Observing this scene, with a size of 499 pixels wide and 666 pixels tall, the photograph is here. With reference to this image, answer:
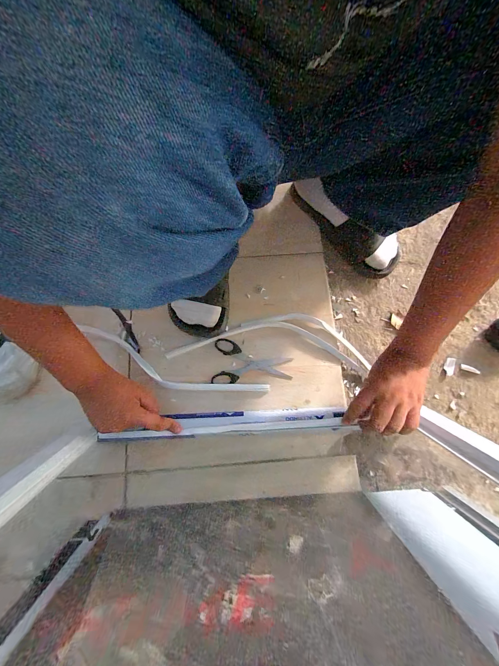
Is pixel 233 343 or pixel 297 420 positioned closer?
pixel 297 420

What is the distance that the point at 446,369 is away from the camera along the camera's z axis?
0.51 meters

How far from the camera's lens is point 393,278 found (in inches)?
21.93

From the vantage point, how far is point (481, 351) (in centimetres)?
51.7

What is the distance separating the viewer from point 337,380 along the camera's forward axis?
48.9 cm

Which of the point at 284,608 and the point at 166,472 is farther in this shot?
the point at 166,472

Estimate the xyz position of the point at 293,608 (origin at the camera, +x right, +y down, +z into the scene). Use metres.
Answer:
(0.043, 0.272, 0.257)

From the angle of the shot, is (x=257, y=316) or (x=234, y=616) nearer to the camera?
(x=234, y=616)

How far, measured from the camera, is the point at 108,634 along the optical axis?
0.25m

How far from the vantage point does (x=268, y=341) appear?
503 mm

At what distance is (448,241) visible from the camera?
0.33 metres

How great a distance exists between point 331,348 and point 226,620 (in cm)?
39.6

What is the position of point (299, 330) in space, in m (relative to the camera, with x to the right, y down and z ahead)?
(0.097, -0.004, 0.507)

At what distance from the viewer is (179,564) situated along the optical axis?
31.9 centimetres

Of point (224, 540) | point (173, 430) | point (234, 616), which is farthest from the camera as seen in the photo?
point (173, 430)

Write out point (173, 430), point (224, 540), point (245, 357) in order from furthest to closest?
1. point (245, 357)
2. point (173, 430)
3. point (224, 540)

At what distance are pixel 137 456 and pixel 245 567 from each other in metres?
0.26

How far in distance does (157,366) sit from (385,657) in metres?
0.45

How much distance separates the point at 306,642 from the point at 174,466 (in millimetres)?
303

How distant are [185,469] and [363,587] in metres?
0.30

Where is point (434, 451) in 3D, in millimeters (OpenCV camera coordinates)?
(336, 214, 472)

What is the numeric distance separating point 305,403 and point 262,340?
0.461 feet

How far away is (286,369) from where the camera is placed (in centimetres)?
49.2
